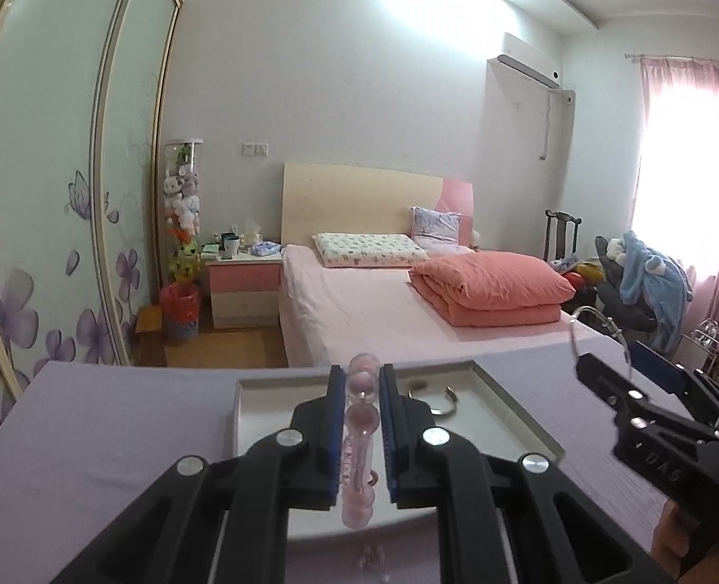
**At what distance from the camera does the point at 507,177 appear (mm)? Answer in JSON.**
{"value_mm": 2572}

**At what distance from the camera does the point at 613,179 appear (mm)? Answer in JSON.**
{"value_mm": 2081}

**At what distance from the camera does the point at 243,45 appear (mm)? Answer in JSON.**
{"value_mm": 1622}

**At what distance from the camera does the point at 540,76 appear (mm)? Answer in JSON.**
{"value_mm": 2156}

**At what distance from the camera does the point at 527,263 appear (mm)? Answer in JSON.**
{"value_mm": 1432}

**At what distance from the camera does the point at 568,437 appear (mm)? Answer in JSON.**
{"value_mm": 331}

